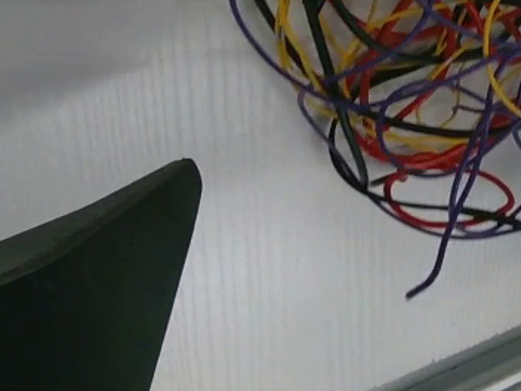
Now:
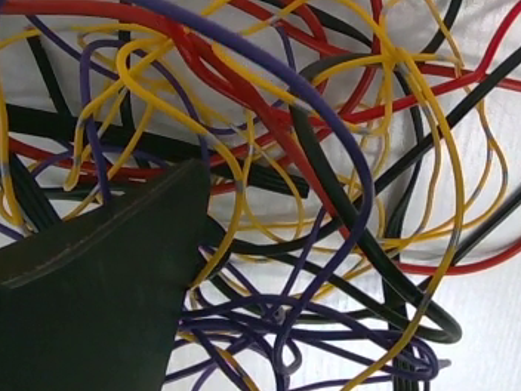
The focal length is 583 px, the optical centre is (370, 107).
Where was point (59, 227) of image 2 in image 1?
on the gripper
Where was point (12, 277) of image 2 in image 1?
on the gripper
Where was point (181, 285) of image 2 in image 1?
on the gripper
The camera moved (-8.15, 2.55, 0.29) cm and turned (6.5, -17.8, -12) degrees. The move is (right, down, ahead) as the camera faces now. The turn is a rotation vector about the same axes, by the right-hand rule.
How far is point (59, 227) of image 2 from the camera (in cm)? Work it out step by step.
In image 1: it moves with the camera, so can't triangulate
Depth ≈ 9.9 cm
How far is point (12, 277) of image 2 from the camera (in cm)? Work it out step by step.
In image 1: it moves with the camera, so can't triangulate
Depth ≈ 7.6 cm
